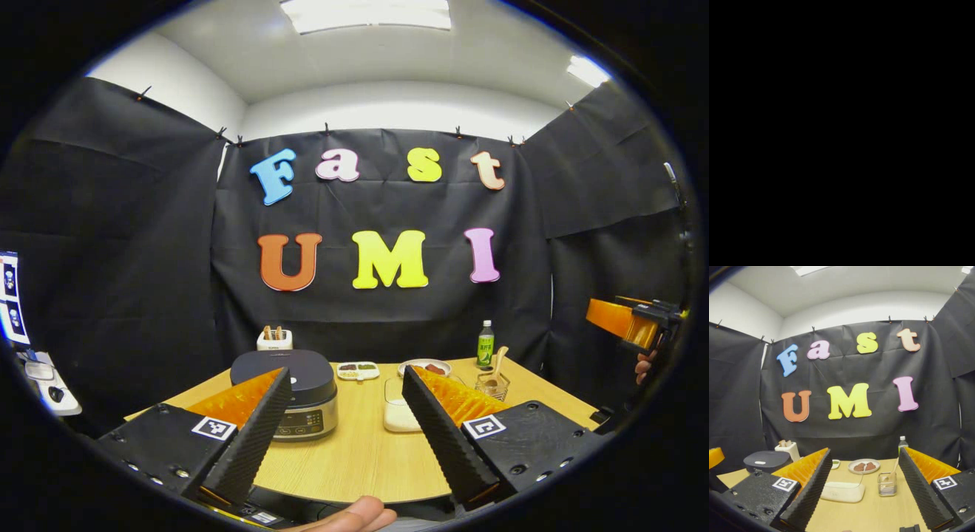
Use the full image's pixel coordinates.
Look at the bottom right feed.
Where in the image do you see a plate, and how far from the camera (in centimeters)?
(864,466), 75.6 centimeters

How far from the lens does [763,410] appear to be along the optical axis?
1208 mm

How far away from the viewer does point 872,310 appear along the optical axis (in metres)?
1.538

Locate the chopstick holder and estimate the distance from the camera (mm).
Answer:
[887,484], 423 mm

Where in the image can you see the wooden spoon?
[894,468]

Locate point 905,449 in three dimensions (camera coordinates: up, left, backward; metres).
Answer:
(-0.066, -0.069, -0.131)

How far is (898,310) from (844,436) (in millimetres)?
1932

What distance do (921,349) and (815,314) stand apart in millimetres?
1825

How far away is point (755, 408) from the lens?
115.5 centimetres

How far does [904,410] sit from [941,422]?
345mm

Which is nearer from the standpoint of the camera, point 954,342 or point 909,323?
point 954,342

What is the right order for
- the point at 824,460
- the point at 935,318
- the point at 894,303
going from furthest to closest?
the point at 894,303 > the point at 935,318 > the point at 824,460

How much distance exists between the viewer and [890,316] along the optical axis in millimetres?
1109

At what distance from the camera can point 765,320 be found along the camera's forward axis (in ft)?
5.676

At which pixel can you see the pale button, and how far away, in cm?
[760, 462], 43.7 cm

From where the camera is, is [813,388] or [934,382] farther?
[813,388]

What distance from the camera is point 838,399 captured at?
1132 mm

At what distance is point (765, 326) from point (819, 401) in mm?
1935

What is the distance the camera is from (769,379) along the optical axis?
1277 millimetres

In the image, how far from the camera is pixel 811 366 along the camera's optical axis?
1228mm

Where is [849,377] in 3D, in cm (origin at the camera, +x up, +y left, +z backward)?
(20.1, -6.3, -113.9)
